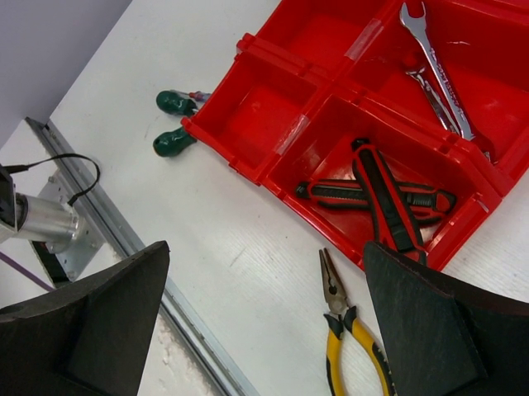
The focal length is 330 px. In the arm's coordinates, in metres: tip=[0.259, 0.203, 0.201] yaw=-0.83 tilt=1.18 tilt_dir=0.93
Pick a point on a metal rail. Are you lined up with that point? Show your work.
Metal rail: at (125, 239)
Going straight down, the gripper lands at: (351, 278)
Offset right in the picture: about -0.324 m
Offset up in the picture: about 0.066 m
Picture right, in the arm's axes = (cos(yaw), sin(yaw)) = (cos(-0.83), sin(-0.83)) = (0.675, -0.738)
Picture up, in the arm's axes = (-sin(yaw), cos(yaw)) = (0.738, 0.675)
Move = offset right * picture right + offset up * picture up = -0.324 * (0.675, -0.738) + 0.066 * (0.738, 0.675) = (-0.170, 0.284) m
New position = tip + move = (0.259, 0.203) + (-0.170, 0.284) = (0.089, 0.487) m
Length of the move = sqrt((-0.170)^2 + 0.284^2) = 0.331 m
Lined up (within 0.02 m)? 0.331 >= 0.02, so no
